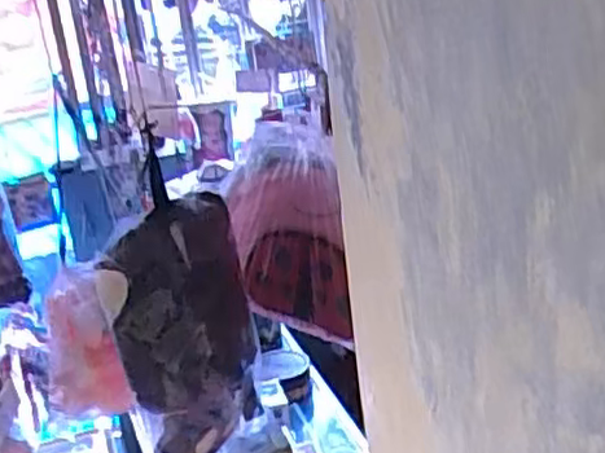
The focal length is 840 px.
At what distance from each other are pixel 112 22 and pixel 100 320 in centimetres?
138.1

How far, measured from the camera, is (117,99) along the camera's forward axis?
2595mm

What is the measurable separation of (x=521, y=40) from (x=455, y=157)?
0.235ft

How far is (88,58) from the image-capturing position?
2.696 metres

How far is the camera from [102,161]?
2650 millimetres

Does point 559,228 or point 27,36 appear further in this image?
point 27,36

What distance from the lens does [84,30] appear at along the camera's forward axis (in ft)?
8.713

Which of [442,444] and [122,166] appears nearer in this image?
[442,444]

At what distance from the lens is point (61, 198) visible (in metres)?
2.813

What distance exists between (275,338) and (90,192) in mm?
798

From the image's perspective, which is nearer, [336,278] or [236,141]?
[336,278]

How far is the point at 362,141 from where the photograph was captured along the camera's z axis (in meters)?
0.394

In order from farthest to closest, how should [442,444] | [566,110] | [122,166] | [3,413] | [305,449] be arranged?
1. [122,166]
2. [305,449]
3. [3,413]
4. [442,444]
5. [566,110]

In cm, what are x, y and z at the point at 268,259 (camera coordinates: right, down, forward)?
(-6.0, 5.9, 152.0)

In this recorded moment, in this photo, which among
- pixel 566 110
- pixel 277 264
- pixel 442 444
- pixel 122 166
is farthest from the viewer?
pixel 122 166

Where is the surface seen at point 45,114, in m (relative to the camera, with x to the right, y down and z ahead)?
(-0.853, -0.373, 2.844)

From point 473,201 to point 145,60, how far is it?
2.353 m

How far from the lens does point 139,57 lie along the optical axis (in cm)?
256.1

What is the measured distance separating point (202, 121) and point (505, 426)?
2.635 meters

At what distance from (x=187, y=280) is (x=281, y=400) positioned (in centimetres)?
110.6

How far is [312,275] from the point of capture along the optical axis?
143.7 centimetres

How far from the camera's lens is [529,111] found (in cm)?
25.5

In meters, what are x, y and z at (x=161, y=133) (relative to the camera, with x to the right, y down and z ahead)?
(-0.402, -0.263, 2.422)
